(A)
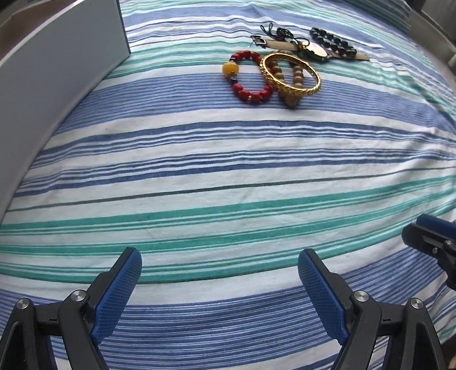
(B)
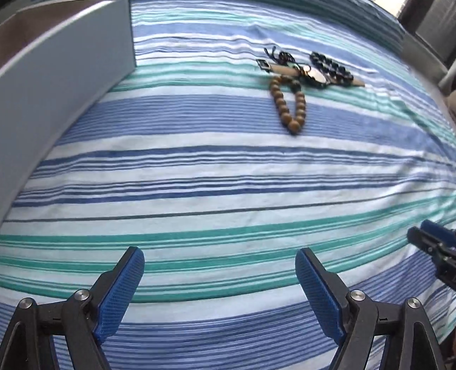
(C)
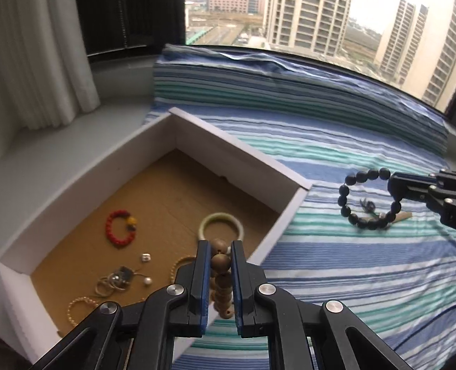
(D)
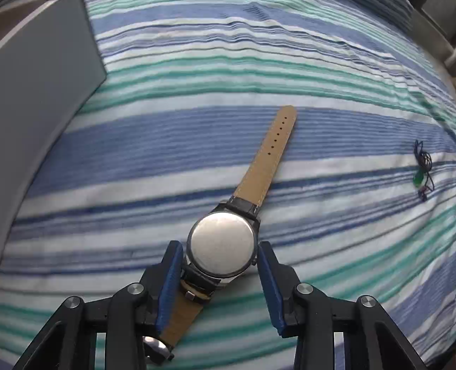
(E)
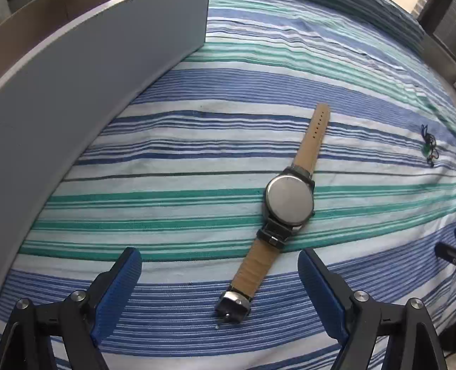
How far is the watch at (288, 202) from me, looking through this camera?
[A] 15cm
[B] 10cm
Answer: [A]
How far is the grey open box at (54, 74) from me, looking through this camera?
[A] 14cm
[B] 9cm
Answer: [B]
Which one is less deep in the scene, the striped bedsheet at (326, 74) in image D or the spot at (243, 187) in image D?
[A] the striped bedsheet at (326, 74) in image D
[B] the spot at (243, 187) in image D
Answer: [B]
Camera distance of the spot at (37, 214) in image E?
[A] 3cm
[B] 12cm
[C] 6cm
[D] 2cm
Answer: [B]
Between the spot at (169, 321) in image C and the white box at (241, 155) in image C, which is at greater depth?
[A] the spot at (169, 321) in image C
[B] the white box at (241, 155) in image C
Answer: [B]
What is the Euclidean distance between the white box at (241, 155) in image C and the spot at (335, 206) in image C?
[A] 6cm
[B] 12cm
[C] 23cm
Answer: [C]
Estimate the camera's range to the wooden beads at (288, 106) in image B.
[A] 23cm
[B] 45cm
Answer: [A]
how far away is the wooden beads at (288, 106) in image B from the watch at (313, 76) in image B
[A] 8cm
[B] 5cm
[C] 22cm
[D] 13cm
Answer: [A]
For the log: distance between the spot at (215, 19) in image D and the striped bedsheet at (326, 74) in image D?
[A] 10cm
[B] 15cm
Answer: [B]
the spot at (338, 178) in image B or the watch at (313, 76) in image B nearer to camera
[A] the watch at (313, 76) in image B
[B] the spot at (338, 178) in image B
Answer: [B]
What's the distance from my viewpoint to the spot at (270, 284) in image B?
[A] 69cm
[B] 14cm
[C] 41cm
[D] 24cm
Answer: [B]
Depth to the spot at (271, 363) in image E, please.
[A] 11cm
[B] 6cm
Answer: [A]
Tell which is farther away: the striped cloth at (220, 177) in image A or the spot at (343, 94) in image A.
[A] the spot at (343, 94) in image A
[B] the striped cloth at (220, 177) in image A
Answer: [A]
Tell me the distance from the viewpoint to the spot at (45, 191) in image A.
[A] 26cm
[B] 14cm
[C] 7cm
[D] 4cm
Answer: [B]
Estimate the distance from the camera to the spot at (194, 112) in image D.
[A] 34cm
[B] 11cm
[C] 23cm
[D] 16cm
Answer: [D]
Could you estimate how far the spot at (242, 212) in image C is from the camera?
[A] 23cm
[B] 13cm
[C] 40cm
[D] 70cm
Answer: [C]
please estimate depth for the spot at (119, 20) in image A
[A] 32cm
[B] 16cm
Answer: [B]
